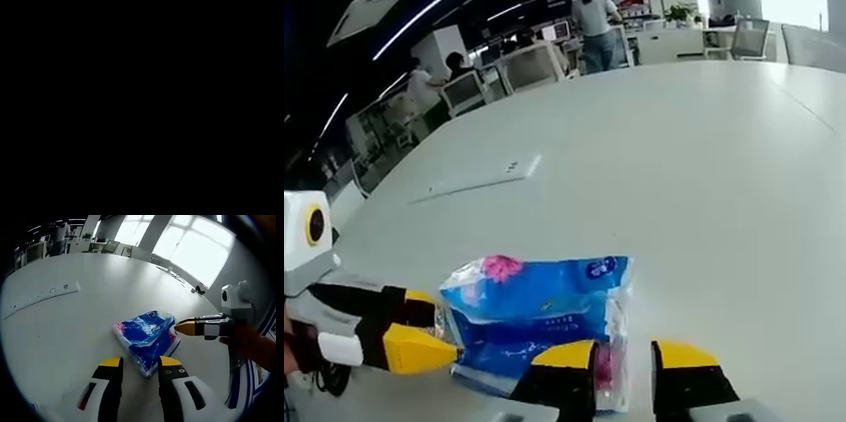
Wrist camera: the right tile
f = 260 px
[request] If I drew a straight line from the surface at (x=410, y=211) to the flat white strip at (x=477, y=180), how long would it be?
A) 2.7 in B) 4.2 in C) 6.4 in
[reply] C)
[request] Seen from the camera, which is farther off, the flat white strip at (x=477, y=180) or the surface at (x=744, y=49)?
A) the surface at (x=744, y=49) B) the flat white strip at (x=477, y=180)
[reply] A)
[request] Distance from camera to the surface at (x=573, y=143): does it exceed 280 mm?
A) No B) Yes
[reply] B)
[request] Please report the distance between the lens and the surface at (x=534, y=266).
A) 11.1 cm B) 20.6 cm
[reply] B)
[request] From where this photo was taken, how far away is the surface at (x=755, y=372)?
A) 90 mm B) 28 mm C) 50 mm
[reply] A)
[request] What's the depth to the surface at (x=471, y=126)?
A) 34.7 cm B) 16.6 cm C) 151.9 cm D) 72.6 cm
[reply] D)
